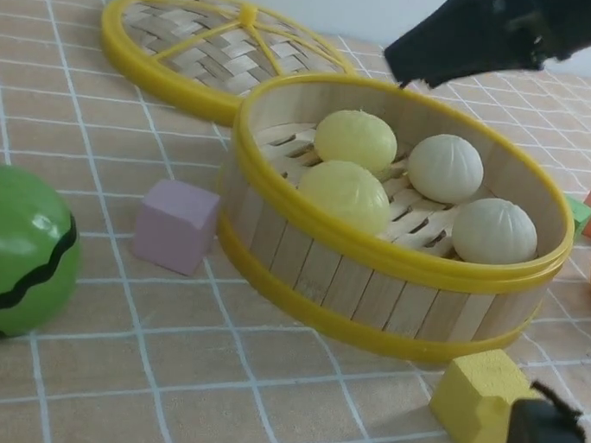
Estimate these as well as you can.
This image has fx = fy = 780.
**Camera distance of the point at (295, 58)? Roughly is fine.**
25 in

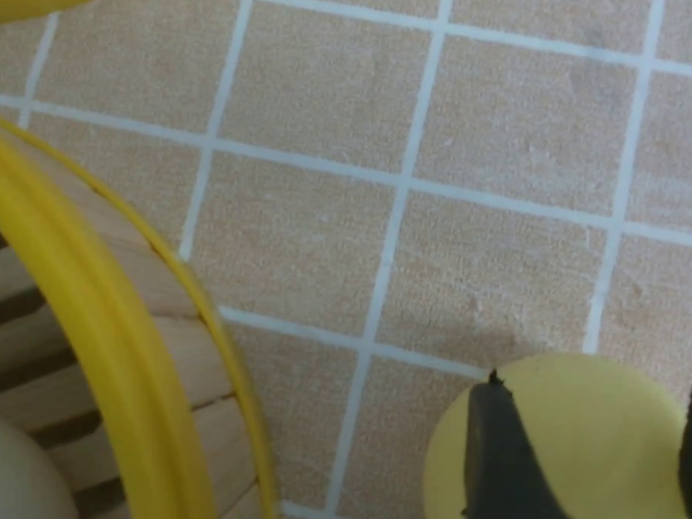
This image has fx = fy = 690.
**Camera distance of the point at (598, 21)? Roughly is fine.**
7 in

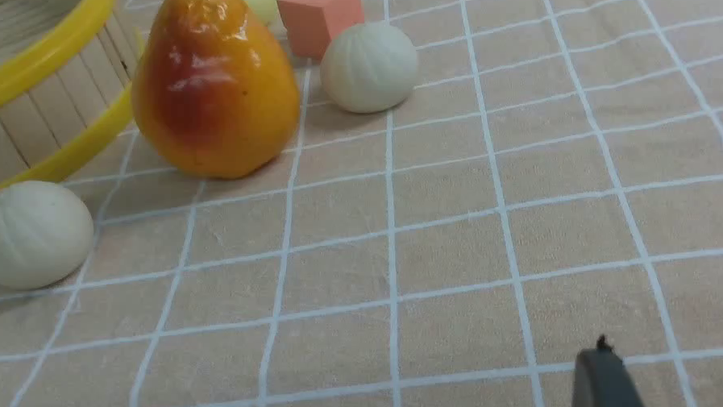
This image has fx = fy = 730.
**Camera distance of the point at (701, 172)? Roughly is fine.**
12 in

